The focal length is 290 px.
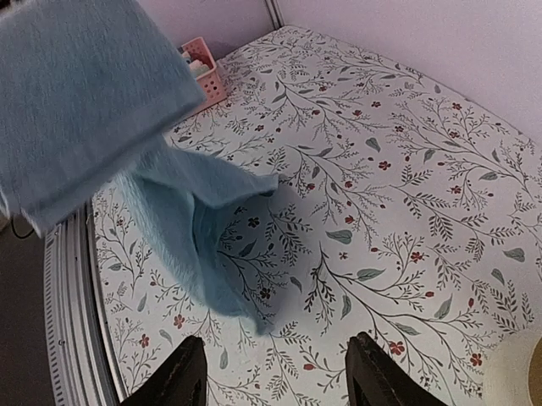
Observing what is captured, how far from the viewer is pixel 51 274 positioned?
46.6 centimetres

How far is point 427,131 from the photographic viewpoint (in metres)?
0.39

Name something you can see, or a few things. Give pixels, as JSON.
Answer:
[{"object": "towel", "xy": [89, 110]}]

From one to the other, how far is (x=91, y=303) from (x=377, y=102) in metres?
0.60

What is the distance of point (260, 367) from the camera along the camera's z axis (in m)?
0.28

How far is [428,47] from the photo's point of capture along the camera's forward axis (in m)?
0.42

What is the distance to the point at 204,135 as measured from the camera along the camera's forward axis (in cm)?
54.8

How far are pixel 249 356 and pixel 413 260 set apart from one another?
0.21 m

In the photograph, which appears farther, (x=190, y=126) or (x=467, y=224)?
(x=190, y=126)

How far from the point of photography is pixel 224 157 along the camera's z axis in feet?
1.61

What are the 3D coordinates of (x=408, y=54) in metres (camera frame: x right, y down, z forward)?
(0.270, -0.289, 0.477)

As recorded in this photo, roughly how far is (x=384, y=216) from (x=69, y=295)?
0.54m

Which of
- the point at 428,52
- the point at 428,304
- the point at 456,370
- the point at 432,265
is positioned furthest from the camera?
the point at 428,52

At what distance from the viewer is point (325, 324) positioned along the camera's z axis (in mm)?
289

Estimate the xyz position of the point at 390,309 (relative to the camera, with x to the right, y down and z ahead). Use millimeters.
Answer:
(127, 116, 276)

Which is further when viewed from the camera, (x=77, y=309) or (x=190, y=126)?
(x=190, y=126)

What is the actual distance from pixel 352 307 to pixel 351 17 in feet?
1.95

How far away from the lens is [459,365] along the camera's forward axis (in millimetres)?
216
